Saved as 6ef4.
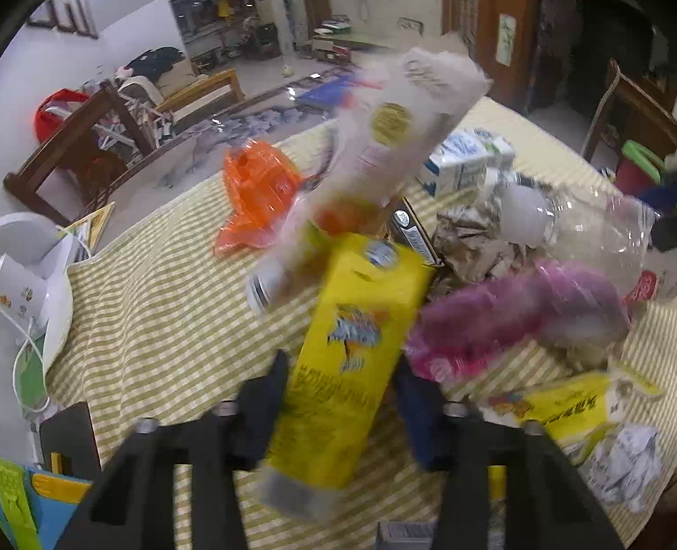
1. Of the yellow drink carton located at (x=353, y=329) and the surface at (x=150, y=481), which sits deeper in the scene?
The yellow drink carton located at (x=353, y=329).
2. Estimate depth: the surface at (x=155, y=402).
16.9 cm.
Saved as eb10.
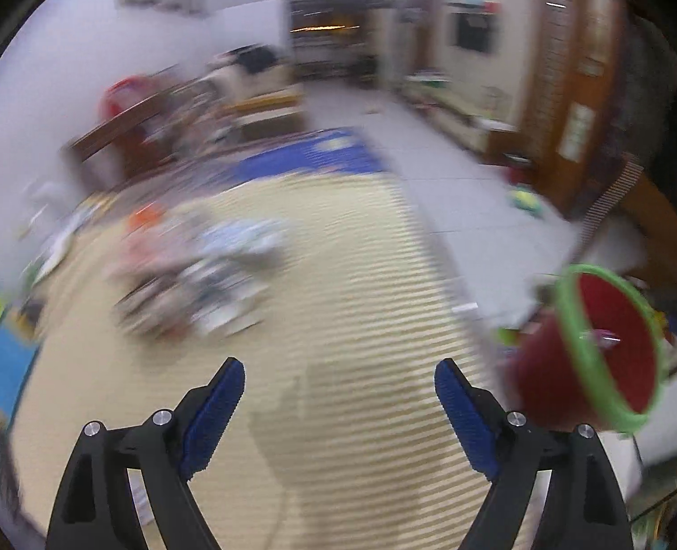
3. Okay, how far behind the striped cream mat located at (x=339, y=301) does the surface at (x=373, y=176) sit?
16.0 cm.
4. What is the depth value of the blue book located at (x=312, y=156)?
51.8 cm.
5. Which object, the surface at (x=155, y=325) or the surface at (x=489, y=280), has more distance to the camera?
The surface at (x=489, y=280).
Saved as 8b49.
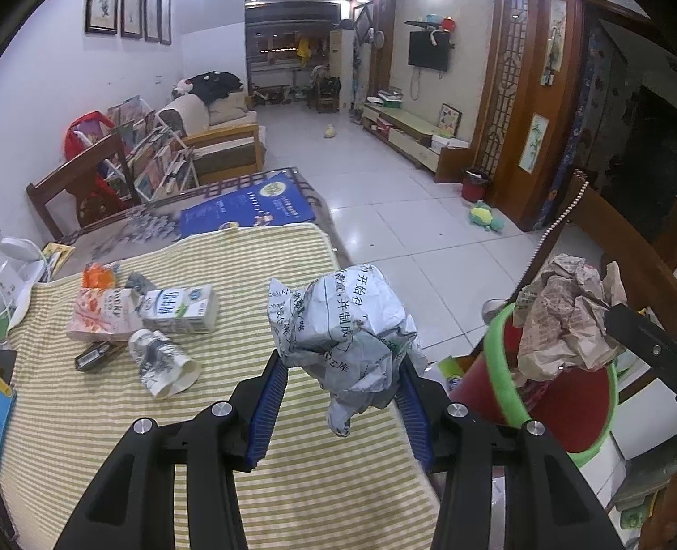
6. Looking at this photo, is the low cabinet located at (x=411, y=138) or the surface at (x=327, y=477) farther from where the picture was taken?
The low cabinet located at (x=411, y=138).
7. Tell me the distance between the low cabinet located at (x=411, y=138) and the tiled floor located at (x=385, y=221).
130.2 cm.
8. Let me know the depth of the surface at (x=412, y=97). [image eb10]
299.1 cm.
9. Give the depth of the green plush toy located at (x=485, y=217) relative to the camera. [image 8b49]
181.8 cm.
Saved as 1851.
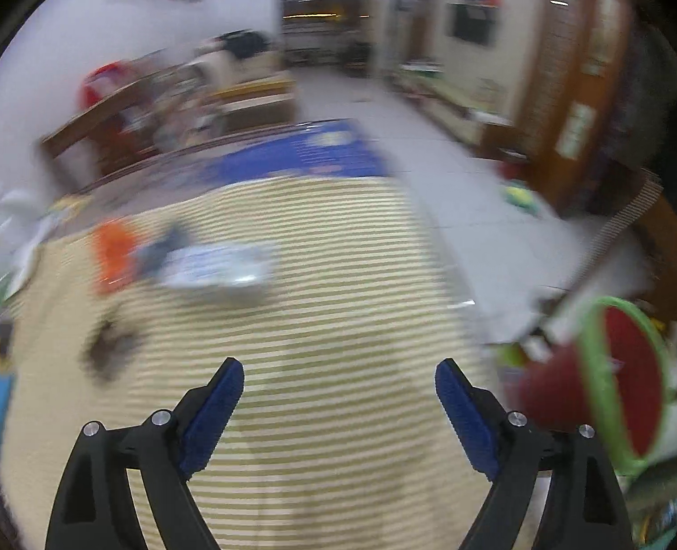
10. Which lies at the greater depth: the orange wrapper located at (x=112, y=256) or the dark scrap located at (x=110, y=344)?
The orange wrapper.
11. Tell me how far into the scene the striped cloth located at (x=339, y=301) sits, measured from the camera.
27.1 cm.
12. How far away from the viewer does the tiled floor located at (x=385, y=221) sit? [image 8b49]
182.0 cm.
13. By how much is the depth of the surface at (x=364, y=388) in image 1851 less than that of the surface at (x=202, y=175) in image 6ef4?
10.5 cm.
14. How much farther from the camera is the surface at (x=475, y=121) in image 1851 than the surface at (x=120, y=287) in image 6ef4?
165.4 cm.
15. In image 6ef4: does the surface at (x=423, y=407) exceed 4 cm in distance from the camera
Yes.
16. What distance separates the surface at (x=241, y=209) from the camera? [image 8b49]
51.7 cm.
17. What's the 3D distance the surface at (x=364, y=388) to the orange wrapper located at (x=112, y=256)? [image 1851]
34.7 cm.
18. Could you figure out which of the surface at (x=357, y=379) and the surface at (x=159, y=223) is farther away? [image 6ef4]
The surface at (x=159, y=223).
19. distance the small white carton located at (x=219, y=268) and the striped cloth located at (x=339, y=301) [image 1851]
12.4 cm.
